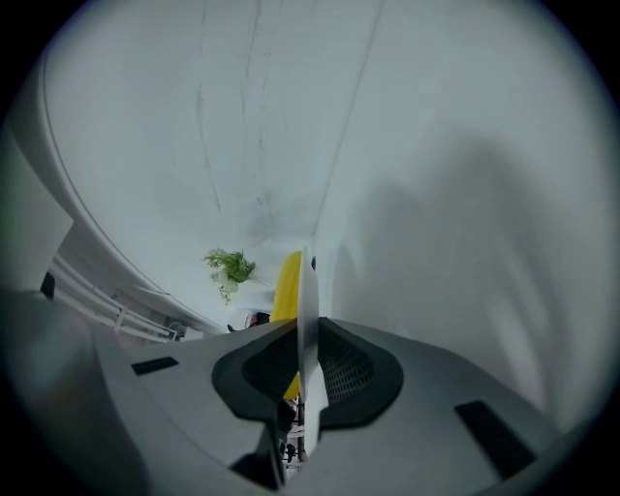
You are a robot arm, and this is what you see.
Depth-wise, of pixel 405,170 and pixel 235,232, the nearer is pixel 405,170.
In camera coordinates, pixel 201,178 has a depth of 12.8 inches.
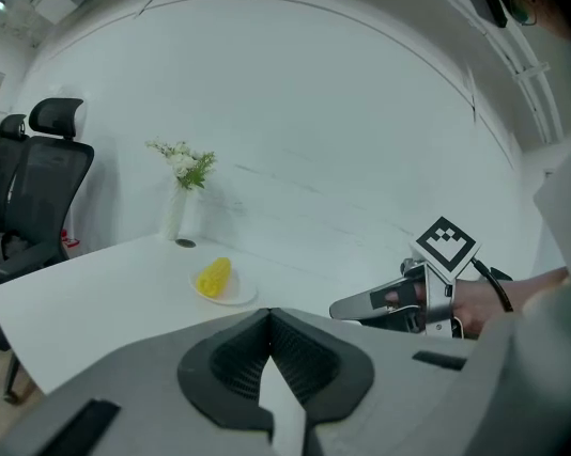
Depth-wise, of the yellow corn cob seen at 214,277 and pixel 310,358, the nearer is pixel 310,358.
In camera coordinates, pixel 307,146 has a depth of 23.4 inches.
